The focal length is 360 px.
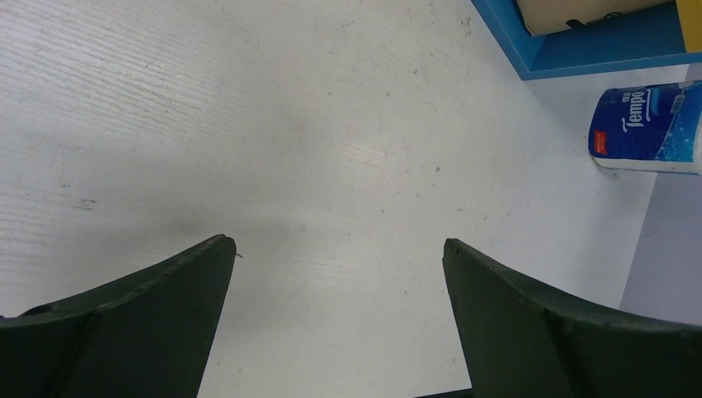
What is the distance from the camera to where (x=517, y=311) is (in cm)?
8.3

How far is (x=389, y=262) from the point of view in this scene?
1.006 feet

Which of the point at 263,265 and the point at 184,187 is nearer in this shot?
the point at 184,187

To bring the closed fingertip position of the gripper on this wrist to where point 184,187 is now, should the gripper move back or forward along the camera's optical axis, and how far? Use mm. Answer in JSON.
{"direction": "forward", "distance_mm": 57}

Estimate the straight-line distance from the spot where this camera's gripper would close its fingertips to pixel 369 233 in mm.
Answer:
142

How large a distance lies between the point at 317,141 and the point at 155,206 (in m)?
0.110

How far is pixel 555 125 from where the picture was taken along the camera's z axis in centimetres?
42.2

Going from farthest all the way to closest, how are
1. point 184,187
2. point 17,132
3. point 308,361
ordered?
point 308,361, point 184,187, point 17,132

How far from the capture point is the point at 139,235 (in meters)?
0.197

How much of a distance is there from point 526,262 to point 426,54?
0.947 ft

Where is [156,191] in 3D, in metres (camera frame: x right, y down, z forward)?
(-0.107, -0.007, 0.198)

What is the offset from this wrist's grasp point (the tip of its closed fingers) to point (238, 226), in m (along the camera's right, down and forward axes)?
(-0.065, -0.002, 0.078)

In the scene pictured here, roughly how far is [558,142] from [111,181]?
1.497 ft

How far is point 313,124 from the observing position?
245 millimetres

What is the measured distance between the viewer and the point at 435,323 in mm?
358

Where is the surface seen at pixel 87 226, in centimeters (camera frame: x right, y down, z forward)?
(-13.5, 1.2, 18.3)

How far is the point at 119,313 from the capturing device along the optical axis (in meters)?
0.077

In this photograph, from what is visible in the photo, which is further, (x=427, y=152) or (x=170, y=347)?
(x=427, y=152)

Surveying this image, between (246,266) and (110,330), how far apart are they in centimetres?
16.3

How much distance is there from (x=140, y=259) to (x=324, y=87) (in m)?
0.157

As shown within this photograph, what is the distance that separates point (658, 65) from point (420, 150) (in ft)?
0.641

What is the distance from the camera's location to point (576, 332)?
0.062m

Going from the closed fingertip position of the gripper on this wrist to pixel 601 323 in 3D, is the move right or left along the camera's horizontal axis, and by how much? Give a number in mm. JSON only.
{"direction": "right", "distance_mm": 49}

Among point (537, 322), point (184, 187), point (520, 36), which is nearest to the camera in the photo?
point (537, 322)

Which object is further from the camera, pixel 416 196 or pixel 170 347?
pixel 416 196

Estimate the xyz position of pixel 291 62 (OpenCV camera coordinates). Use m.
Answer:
(-0.037, -0.090, 0.229)

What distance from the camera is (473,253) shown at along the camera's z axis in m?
0.119
